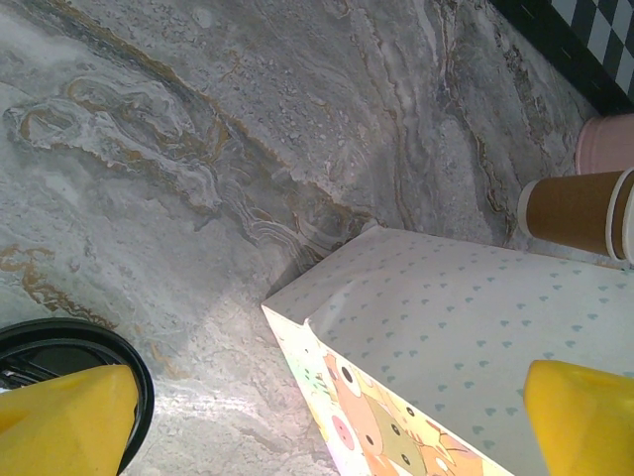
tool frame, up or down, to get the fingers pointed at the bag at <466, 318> It's down.
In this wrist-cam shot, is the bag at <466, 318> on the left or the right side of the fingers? The answer is right.
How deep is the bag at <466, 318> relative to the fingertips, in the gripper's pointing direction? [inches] 2.8 inches from the fingertips.
